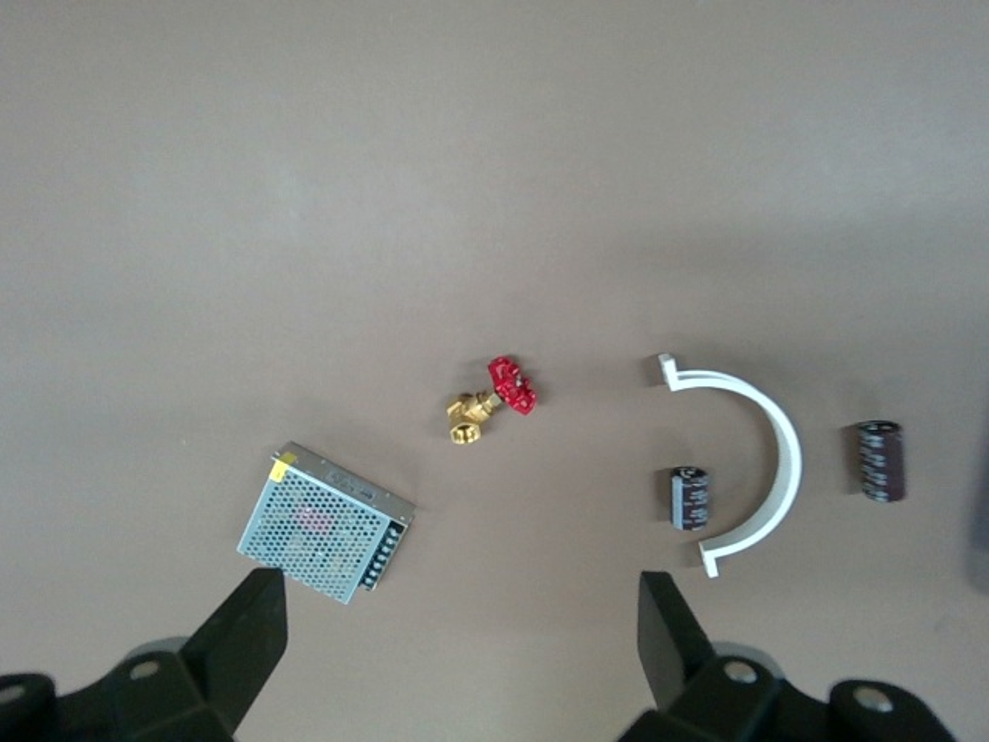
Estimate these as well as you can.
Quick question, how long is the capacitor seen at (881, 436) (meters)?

0.066 m

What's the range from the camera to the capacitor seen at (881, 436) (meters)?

0.476 m

